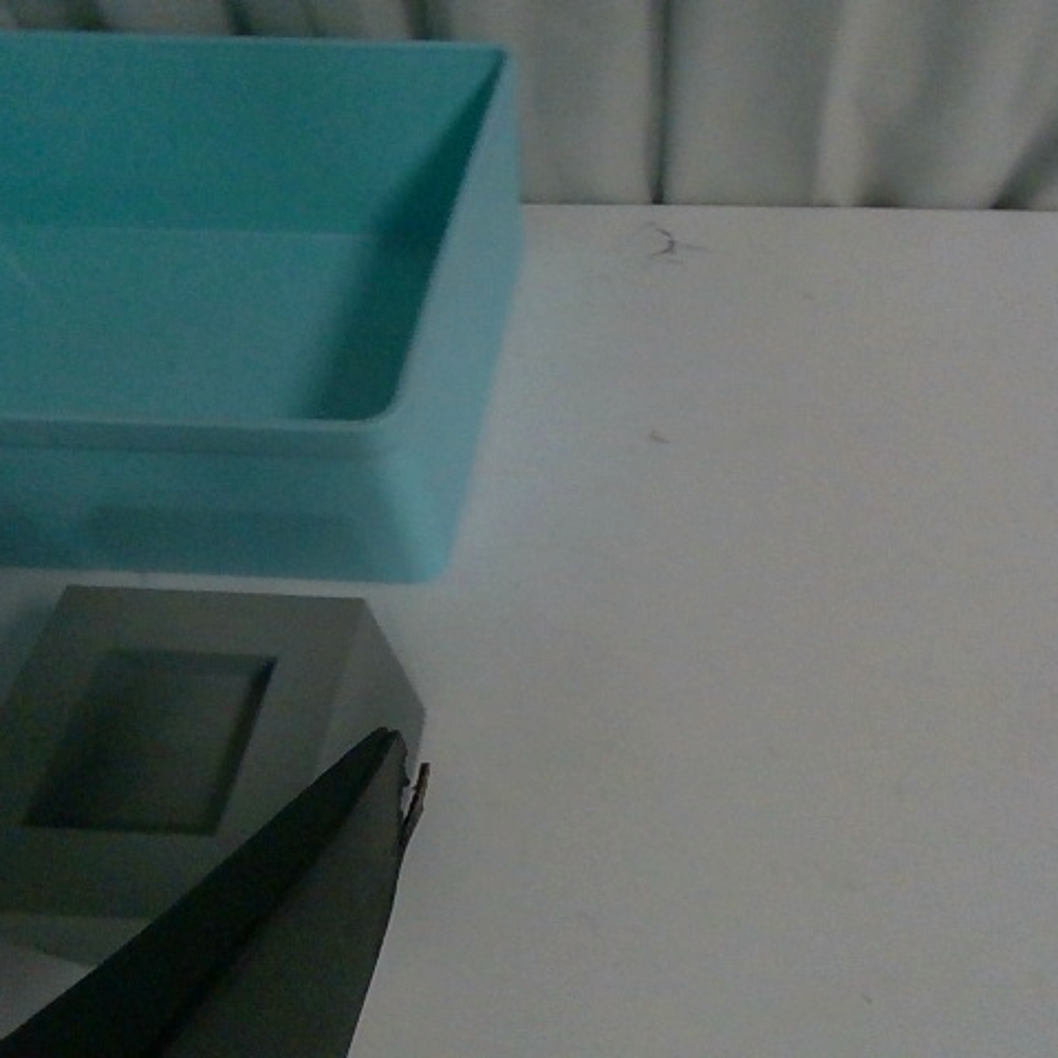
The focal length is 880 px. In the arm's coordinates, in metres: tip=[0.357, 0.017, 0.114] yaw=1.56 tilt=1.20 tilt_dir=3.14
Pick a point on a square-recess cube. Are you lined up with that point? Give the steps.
Square-recess cube: at (168, 761)
Where the gripper would land, going straight down: (678, 1046)
Offset right in the image ≈ -0.137 m
Offset up in the image ≈ 0.052 m
Image right, in the arm's axes = (cos(yaw), sin(yaw)) = (cos(1.56), sin(1.56)) = (0.011, 1.000)
Image up, in the arm's axes = (-sin(yaw), cos(yaw)) = (-1.000, 0.011)
Move = offset right × image right + offset up × image up = -0.137 × (0.011, 1.000) + 0.052 × (-1.000, 0.011) = (-0.054, -0.136) m
New position = tip + move = (0.357, 0.017) + (-0.054, -0.136) = (0.303, -0.119) m
Length of the move = √((-0.054)² + (-0.136)²) = 0.146 m
Lined up (within 0.02 m)? 0.146 ≥ 0.02, so no
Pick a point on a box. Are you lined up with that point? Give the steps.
Box: at (212, 483)
Where the gripper would land, going straight down: (678, 1046)
Offset right in the image ≈ -0.156 m
Offset up in the image ≈ 0.148 m
Image right, in the arm's axes = (cos(yaw), sin(yaw)) = (cos(1.56), sin(1.56)) = (0.011, 1.000)
Image up, in the arm's axes = (-sin(yaw), cos(yaw)) = (-1.000, 0.011)
Move = offset right × image right + offset up × image up = -0.156 × (0.011, 1.000) + 0.148 × (-1.000, 0.011) = (-0.150, -0.154) m
New position = tip + move = (0.357, 0.017) + (-0.150, -0.154) = (0.207, -0.137) m
Length of the move = √((-0.150)² + (-0.154)²) = 0.215 m
Lined up (within 0.02 m)? 0.215 ≥ 0.02, so no
